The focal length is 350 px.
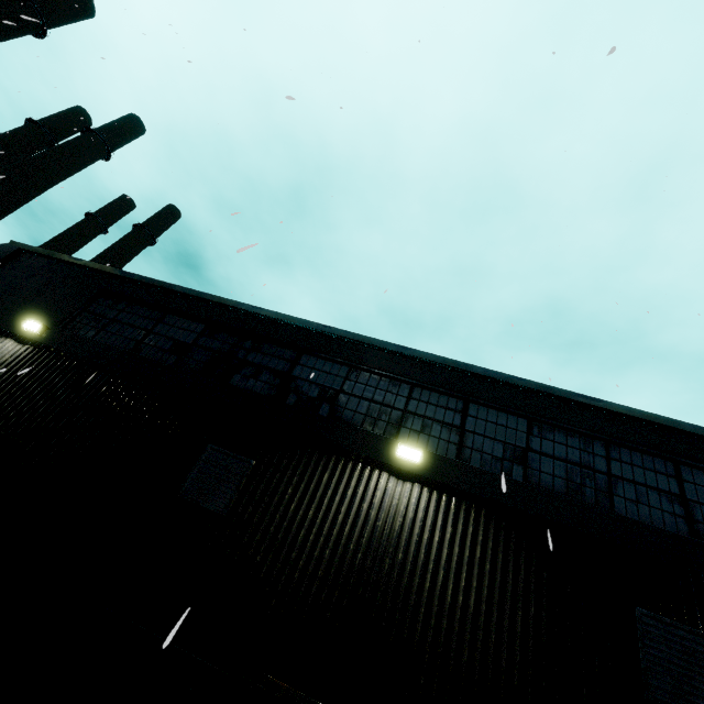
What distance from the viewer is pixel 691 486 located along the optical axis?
20.9ft

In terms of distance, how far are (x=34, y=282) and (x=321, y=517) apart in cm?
1036

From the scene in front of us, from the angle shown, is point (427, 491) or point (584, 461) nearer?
point (427, 491)

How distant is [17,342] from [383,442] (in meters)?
9.01

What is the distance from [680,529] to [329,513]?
5.91 meters

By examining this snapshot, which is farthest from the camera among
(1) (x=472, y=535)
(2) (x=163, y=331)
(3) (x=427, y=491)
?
(2) (x=163, y=331)

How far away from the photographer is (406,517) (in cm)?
594

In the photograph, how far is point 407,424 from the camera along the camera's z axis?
7.18 meters

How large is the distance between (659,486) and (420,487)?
14.2 ft

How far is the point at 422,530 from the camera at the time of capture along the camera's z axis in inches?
229

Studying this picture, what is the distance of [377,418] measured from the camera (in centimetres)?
726

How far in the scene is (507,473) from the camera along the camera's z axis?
21.4ft

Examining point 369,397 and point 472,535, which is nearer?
point 472,535

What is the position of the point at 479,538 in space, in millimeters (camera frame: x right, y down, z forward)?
(2068, 3035, 5730)

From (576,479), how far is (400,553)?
11.7ft

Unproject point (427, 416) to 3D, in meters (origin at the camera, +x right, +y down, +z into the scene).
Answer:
(1.56, 1.33, 7.29)

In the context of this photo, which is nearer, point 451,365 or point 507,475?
point 507,475

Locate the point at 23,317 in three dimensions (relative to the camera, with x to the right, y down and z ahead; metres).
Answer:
(-8.37, -0.88, 8.97)

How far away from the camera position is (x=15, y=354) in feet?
26.9

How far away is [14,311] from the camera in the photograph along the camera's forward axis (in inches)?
358

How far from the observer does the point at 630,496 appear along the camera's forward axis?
6258 mm

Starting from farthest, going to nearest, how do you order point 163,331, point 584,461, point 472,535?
point 163,331 → point 584,461 → point 472,535

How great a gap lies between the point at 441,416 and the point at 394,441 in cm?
122
